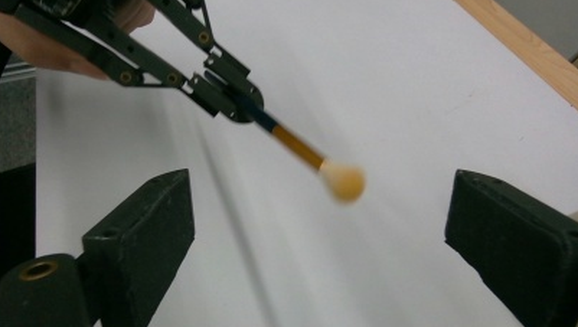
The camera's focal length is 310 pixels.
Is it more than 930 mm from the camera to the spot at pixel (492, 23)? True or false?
False

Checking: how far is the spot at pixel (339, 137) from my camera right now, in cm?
Close to 28.3 cm.

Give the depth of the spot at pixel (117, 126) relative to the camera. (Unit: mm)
Around 274 mm.

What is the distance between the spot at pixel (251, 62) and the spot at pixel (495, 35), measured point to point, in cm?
roughly 33.3 cm

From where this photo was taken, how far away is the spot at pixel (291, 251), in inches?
Estimated at 8.8 in.

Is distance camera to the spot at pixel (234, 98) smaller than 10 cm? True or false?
False

